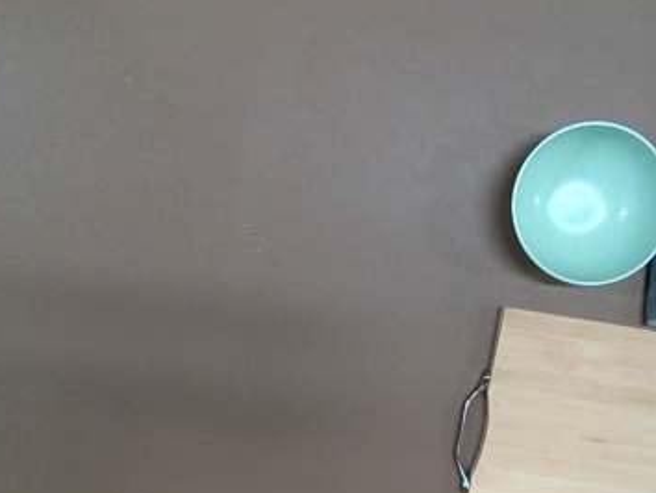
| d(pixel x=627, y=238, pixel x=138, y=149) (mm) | 433 |
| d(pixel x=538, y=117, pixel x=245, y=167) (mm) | 260 |
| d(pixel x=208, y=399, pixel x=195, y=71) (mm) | 293 |
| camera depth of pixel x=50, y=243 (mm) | 663 |
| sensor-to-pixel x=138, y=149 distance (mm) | 654 |
